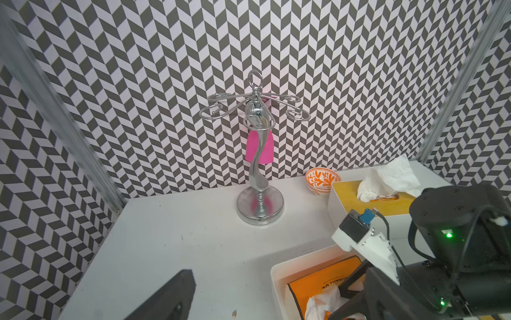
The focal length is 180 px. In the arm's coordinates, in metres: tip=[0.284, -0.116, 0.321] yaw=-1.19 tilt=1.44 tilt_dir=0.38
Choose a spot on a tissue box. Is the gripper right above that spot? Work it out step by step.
Tissue box: at (343, 200)
Spot straight below the gripper: below the picture
Offset right in the picture ≈ 0.183 m
Offset up in the picture ≈ 0.282 m
Picture right, in the arm's axes = (cos(yaw), sin(yaw)) = (cos(-1.19), sin(-1.19)) = (0.372, -0.928)
Picture up, in the arm's axes = (-sin(yaw), cos(yaw)) = (0.928, 0.372)
Move = offset right × picture right + offset up × picture up = 0.183 × (0.372, -0.928) + 0.282 × (0.928, 0.372) = (0.330, -0.065) m
New position = tip + move = (0.284, -0.116) + (0.330, -0.065) = (0.614, -0.181) m
Distance to move = √(0.330² + (-0.065)²) = 0.336 m
Lined up (within 0.02 m)? 0.336 ≥ 0.02, so no
